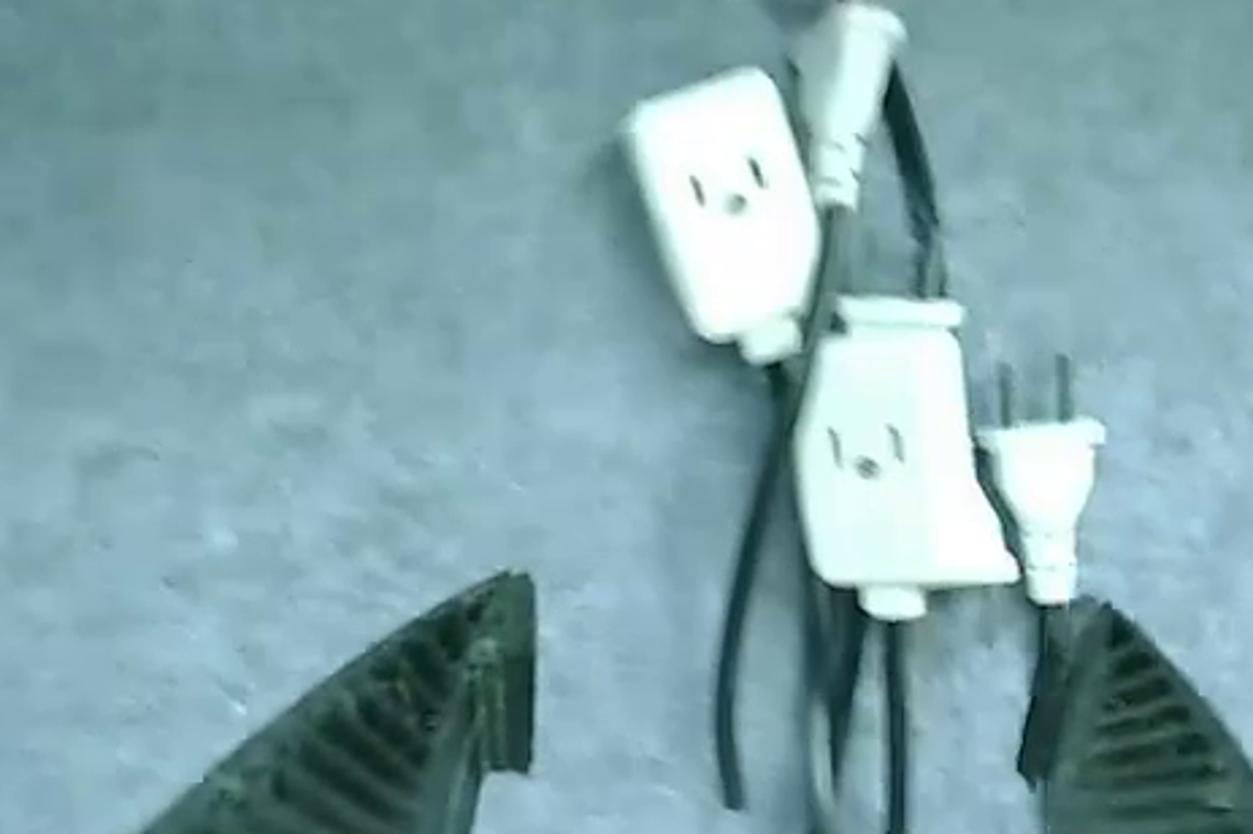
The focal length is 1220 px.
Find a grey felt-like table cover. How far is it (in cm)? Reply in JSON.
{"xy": [136, 150], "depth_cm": 24.7}
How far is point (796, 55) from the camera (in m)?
0.256
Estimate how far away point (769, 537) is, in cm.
25.6
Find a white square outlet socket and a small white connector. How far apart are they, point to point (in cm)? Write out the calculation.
White square outlet socket: pixel (721, 212), depth ≈ 23.5 cm
Small white connector: pixel (843, 52), depth ≈ 23.9 cm
Offset across the image ≈ 4.0 cm
Depth offset = 23.9 - 23.5 = 0.4 cm
Total distance = √(offset across the image² + depth offset²) = √(4.0² + 0.4²) = 4.0 cm
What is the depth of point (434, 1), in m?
0.250
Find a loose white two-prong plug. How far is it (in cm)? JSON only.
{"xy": [1051, 488], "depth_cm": 24.7}
